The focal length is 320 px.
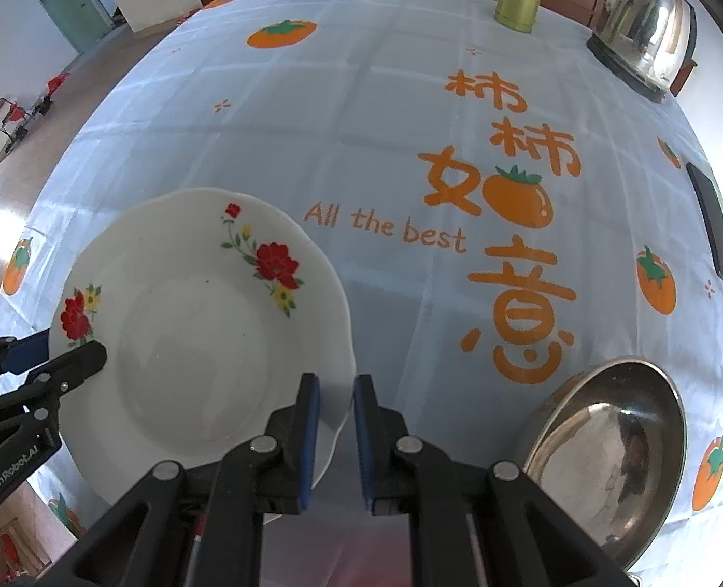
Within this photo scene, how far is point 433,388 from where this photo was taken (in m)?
0.167

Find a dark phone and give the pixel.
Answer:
[711, 224]

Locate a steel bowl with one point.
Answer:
(610, 447)

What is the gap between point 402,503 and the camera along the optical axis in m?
0.065

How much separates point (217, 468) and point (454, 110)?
28.6cm

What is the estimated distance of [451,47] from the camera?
0.882ft

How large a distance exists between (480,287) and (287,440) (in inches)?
5.73

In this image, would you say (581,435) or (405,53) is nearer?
(581,435)

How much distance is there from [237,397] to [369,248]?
0.115m

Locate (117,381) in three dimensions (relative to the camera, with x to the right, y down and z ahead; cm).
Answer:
(-14.2, 5.1, 14.0)

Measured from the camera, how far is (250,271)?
6.03 inches

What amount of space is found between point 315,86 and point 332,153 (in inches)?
3.78

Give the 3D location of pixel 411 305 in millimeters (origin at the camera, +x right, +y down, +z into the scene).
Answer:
(29, 7, 181)

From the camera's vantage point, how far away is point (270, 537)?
142 millimetres

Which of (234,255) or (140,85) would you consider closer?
(234,255)

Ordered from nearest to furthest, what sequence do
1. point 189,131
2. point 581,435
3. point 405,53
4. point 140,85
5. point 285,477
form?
point 285,477
point 581,435
point 189,131
point 405,53
point 140,85

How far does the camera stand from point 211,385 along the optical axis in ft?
0.477

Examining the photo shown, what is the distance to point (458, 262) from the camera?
188mm

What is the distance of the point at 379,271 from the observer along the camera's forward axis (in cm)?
18.9
